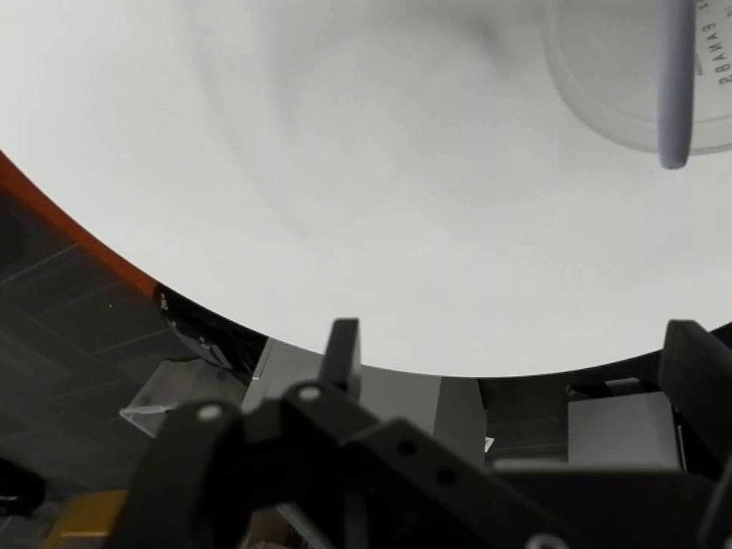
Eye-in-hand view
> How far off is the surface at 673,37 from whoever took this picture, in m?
It's about 0.162 m away.
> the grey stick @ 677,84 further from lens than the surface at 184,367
Nope.
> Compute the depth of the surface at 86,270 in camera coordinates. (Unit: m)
Somewhere near 2.062 m.
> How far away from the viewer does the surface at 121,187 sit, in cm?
It's roughly 44.7 cm from the lens.
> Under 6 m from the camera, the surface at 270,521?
Yep.
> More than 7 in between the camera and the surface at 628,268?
Yep.
